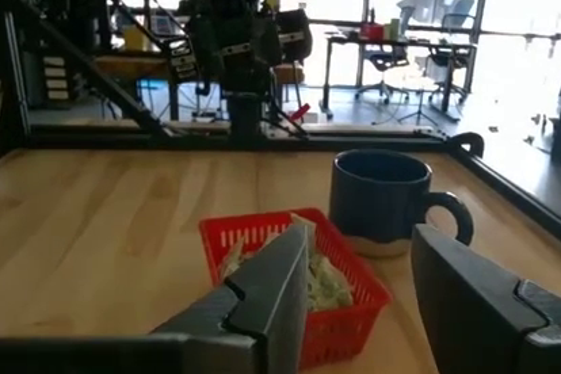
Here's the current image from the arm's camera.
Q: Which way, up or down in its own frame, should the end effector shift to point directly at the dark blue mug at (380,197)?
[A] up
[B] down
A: B
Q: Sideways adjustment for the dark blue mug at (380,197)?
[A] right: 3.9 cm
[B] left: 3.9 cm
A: A
